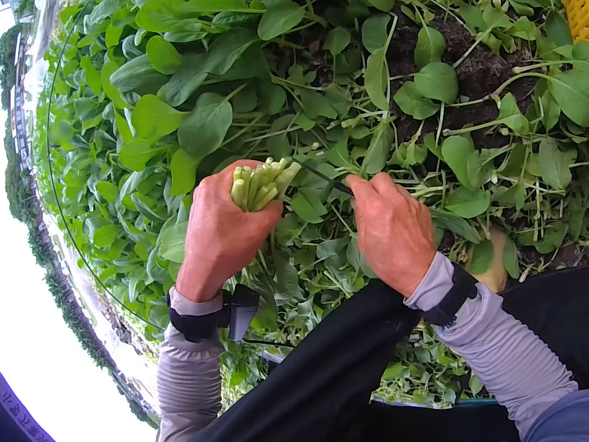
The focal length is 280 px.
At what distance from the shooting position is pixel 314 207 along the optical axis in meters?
0.45

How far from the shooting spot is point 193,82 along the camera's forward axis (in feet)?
0.99

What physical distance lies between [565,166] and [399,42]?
0.28 metres

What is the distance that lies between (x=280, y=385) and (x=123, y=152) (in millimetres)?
338

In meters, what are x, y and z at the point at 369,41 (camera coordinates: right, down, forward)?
(0.089, -0.234, 0.292)

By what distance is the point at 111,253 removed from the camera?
598mm

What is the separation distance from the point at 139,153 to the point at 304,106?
0.25 m

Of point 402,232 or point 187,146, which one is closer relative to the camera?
point 402,232

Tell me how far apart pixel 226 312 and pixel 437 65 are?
37.9cm

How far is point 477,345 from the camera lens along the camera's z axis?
221 millimetres

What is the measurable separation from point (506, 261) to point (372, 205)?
29.7 centimetres

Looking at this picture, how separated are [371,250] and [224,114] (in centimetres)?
23.6

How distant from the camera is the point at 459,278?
0.823 feet

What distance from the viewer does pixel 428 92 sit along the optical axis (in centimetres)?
27.3

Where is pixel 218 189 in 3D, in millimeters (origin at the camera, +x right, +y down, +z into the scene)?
(-72, -29, 253)

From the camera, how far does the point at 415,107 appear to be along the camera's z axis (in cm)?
30.2

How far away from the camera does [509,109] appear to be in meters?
0.21

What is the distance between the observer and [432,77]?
10.46 inches

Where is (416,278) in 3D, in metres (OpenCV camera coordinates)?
(0.121, 0.057, 0.252)

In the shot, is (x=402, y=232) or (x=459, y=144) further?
(x=459, y=144)

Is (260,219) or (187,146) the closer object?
(260,219)
